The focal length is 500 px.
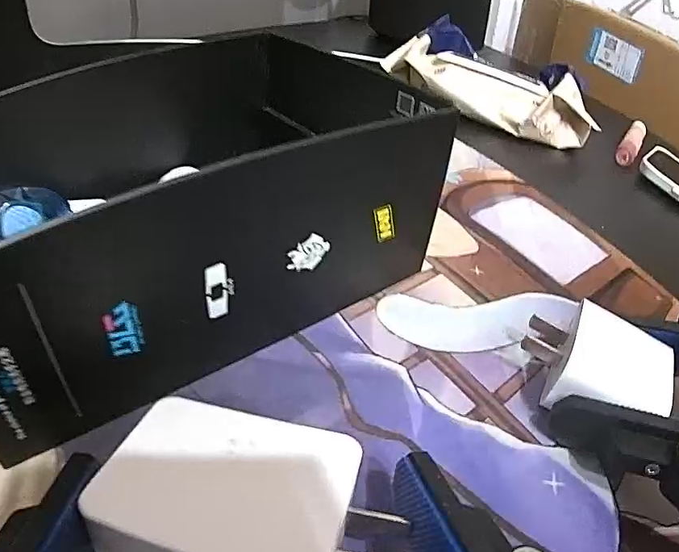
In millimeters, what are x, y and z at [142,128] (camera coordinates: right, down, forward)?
(-86, -68, 204)

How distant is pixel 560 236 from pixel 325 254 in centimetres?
15.3

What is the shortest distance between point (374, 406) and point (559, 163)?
257 millimetres

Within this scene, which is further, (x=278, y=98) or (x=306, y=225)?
(x=278, y=98)

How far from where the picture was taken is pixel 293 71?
0.217 meters

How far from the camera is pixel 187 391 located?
14.6 cm

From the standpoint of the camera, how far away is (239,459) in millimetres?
97

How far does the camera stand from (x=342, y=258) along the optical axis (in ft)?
0.530

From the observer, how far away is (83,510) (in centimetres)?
8.2

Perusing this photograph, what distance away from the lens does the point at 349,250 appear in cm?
16.2

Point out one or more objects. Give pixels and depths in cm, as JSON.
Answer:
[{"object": "box", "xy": [173, 269], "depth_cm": 11.7}, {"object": "white charger", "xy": [226, 524], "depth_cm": 8.4}]

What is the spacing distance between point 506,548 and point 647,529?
0.312 feet

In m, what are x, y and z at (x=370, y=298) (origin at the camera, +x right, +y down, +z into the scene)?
(0.012, 0.008, 0.188)

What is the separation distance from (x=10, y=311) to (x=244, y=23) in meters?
0.536

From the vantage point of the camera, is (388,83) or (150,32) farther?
(150,32)

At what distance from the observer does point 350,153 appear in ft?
0.447

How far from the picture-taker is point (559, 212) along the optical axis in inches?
10.45

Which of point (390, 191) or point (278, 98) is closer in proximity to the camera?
point (390, 191)
